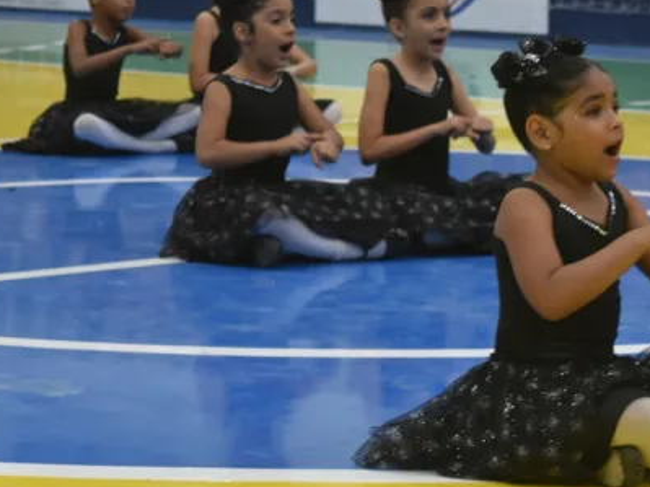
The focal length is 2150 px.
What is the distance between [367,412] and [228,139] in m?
2.68

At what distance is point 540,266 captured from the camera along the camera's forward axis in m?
4.62

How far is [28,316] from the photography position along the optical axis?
644cm

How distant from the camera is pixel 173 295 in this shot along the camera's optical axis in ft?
22.5

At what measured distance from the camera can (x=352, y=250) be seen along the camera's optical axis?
761 cm

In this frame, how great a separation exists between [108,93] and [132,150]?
0.40 m

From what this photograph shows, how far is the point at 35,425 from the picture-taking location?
16.5 feet

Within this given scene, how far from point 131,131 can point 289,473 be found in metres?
6.29

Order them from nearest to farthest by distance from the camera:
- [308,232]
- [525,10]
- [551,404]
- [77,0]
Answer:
[551,404]
[308,232]
[525,10]
[77,0]

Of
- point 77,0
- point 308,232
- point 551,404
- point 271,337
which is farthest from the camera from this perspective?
point 77,0

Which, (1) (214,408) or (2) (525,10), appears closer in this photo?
(1) (214,408)

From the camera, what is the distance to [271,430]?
4.99m

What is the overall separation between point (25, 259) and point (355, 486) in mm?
3219

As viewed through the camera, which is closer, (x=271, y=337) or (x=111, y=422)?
(x=111, y=422)

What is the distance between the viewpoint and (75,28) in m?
10.9

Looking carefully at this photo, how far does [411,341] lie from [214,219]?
5.34ft

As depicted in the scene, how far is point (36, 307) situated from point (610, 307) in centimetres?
242

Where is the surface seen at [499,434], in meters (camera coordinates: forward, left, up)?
(4.57, -0.37, -0.40)

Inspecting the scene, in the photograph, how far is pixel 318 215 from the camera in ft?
24.9

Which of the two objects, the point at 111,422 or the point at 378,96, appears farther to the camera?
the point at 378,96

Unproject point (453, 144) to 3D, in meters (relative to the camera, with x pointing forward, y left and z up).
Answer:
(10.85, -0.65, 0.50)

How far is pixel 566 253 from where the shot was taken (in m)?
4.70

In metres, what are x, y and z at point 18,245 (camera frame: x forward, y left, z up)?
(7.81, 1.10, -0.01)
